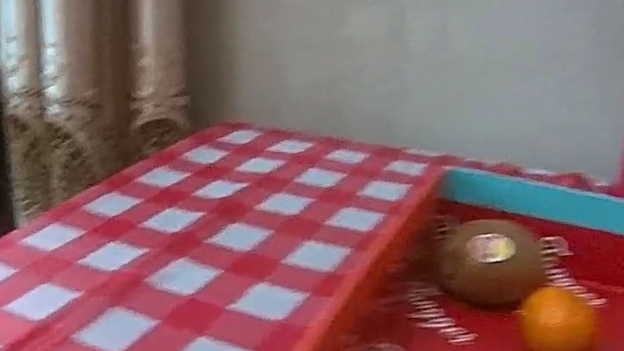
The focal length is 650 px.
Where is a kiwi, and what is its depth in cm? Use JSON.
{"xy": [487, 261], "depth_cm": 33.7}
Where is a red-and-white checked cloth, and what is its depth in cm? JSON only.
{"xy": [183, 277], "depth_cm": 37.7}
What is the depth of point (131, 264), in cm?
38.9
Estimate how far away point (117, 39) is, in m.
0.655
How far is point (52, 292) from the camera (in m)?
0.353
